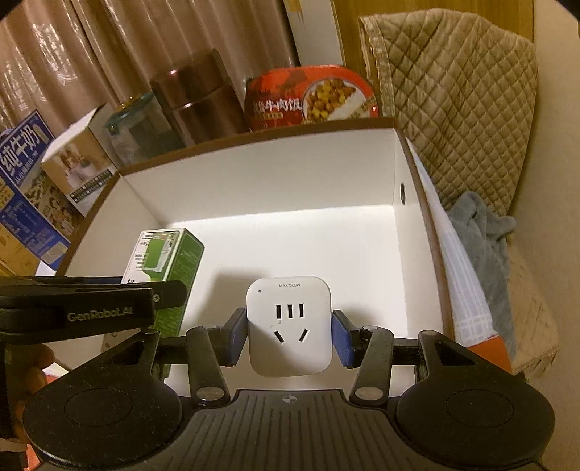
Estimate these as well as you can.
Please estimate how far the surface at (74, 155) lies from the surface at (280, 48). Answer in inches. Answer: ~42.1 inches
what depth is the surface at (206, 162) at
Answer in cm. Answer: ~27.7 centimeters
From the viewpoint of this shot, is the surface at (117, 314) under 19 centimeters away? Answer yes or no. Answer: Yes
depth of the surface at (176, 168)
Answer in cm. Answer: ~28.7 centimeters
